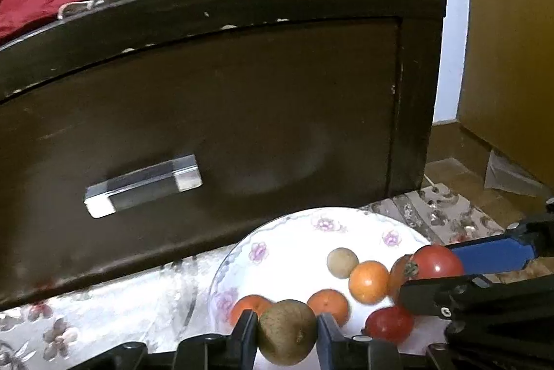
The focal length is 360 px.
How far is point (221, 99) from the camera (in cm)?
24.7
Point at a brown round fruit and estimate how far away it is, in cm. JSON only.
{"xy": [288, 332], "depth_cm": 13.3}
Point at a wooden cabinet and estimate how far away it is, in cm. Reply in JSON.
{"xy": [552, 42], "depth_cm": 48.5}
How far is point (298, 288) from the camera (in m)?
0.29
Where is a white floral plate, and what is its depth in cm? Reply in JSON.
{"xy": [284, 232], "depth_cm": 30.9}
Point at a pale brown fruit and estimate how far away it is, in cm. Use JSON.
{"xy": [342, 261], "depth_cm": 28.1}
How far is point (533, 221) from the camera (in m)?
0.13
